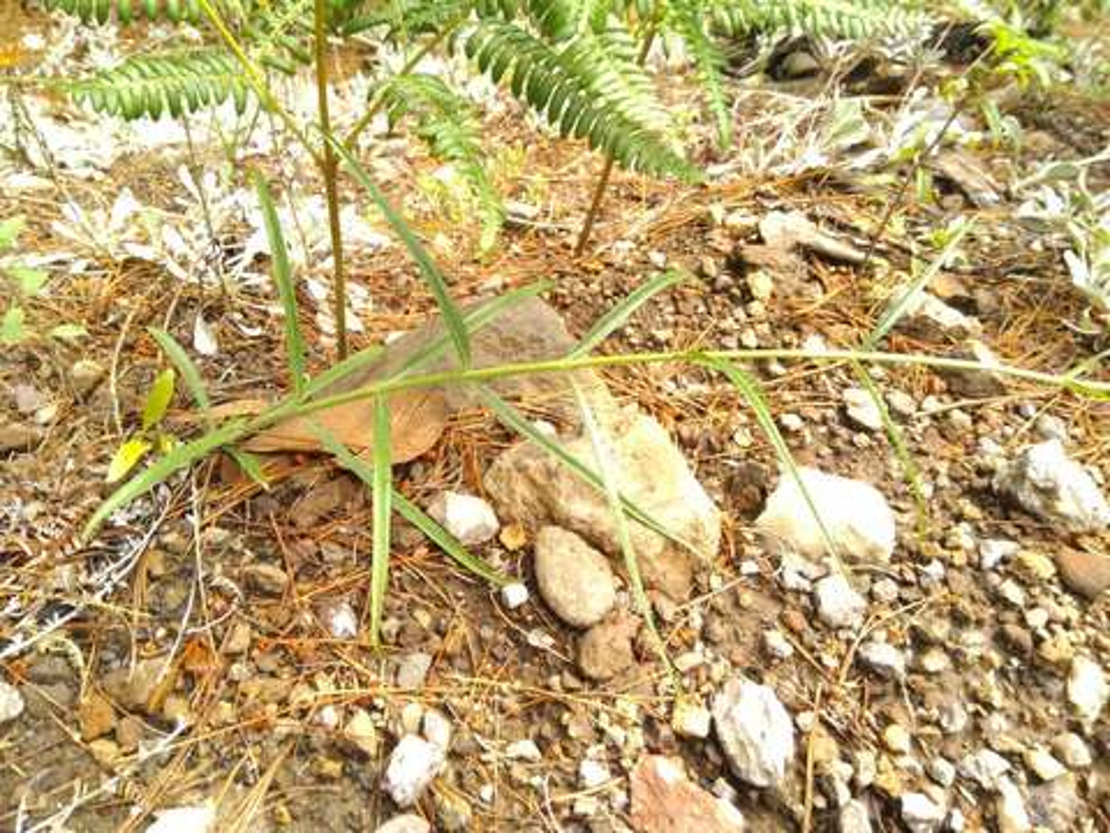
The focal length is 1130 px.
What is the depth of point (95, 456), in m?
0.51
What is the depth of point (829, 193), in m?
0.70
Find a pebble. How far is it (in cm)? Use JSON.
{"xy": [755, 732], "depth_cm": 44.9}
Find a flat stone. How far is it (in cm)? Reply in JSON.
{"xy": [574, 577], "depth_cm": 47.9}
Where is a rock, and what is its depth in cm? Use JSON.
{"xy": [634, 480], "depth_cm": 51.2}
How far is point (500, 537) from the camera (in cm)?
49.8
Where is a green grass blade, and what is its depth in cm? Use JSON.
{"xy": [623, 526], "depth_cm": 41.7}
